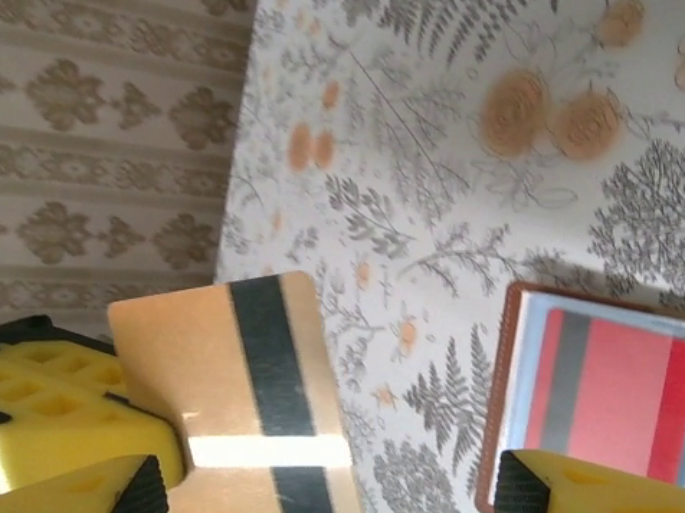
Input: Suppose you drive the end effector forward by 6 cm. Would you still come up short of the red card located at (x=616, y=401)? (Y/N)
Output: Y
Input: Checking alignment with the red card located at (x=616, y=401): does the arm go left or right?
Output: right
Input: In gripper-forward terms, how far away is the tan card located at (x=251, y=451) from the tips?
Output: 2.4 cm
Input: lateral offset of the tan card located at (x=251, y=451) from the gripper fingers?
Output: left 1.7 cm
